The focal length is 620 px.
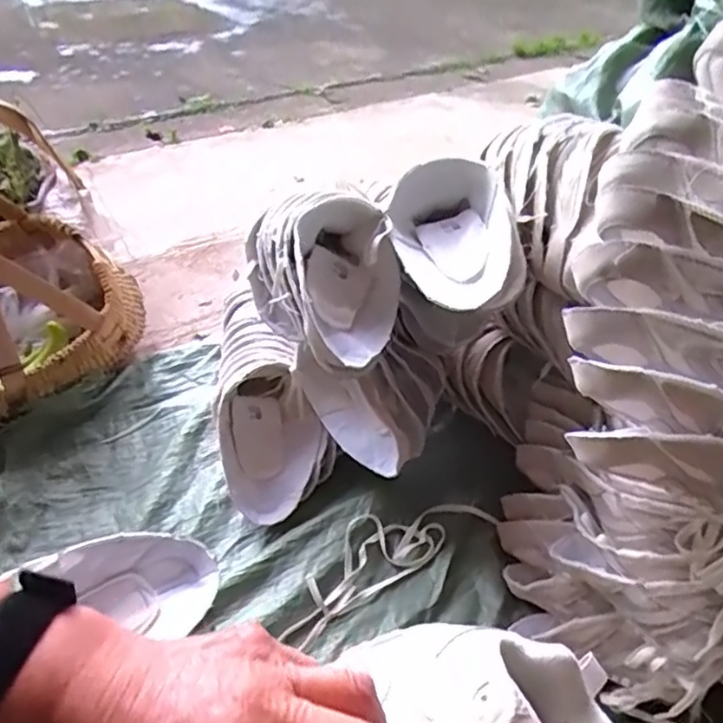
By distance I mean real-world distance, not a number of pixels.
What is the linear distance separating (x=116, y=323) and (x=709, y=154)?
81.7cm

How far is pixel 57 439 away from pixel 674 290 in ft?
3.023

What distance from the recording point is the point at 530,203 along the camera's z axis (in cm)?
76.1

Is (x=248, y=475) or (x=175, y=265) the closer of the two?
(x=248, y=475)

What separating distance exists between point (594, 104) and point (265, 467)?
0.955m

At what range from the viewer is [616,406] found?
54.4 cm

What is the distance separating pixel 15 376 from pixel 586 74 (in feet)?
3.898

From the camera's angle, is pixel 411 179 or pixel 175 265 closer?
pixel 411 179

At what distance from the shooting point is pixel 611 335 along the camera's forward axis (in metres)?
0.533

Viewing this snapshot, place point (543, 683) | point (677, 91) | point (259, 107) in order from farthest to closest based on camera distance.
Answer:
point (259, 107)
point (677, 91)
point (543, 683)

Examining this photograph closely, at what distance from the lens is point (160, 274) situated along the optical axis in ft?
4.667

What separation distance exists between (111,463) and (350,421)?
0.376 meters

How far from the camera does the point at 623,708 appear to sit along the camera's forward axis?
67.2cm

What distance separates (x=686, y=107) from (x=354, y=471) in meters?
0.652

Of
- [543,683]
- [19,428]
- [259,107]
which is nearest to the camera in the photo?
[543,683]

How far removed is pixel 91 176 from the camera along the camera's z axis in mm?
1799

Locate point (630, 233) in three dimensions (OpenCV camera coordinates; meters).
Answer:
(0.234, -0.111, 0.537)

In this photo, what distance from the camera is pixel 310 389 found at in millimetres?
919

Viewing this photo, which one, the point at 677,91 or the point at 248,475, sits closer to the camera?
the point at 677,91

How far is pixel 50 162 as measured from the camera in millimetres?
1174

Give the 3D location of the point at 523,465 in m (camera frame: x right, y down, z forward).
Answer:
(0.228, 0.147, 0.868)

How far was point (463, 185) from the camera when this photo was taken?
81.1 cm

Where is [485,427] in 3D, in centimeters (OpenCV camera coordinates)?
(19.7, 10.6, 98.6)
